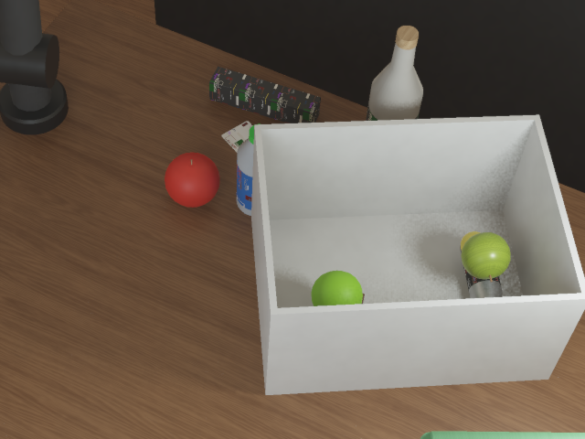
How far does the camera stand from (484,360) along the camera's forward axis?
1.507 meters

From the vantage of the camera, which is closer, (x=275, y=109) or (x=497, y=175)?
(x=497, y=175)

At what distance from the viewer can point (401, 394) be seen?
1.546 metres

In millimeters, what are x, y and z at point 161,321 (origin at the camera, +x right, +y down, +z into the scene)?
(-188, 146, 1594)

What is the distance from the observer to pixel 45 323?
62.32 inches

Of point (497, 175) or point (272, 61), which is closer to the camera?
point (497, 175)

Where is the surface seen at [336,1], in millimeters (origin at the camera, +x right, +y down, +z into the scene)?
(83, -406, 2078)

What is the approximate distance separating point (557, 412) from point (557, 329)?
155mm

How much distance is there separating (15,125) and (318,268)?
53.6cm

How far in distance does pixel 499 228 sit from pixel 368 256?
21.2 centimetres

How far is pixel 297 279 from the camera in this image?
5.389 feet

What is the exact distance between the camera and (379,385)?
5.056 feet

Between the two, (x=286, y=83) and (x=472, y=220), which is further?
(x=286, y=83)

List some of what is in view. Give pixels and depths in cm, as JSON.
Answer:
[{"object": "box", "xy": [263, 97], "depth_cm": 178.9}]

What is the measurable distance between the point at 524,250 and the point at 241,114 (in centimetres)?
51.1

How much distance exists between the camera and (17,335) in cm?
157.0

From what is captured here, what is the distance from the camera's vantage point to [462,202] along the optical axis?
5.602 feet

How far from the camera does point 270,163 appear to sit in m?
1.586
